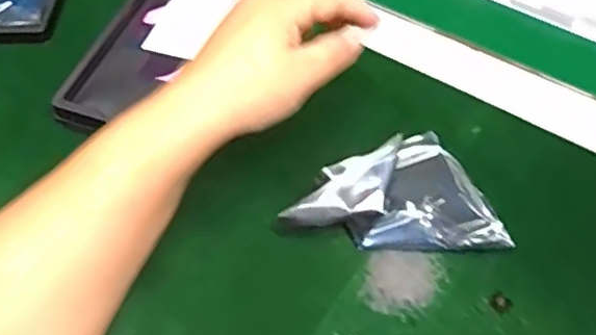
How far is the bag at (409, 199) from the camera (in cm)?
37.8
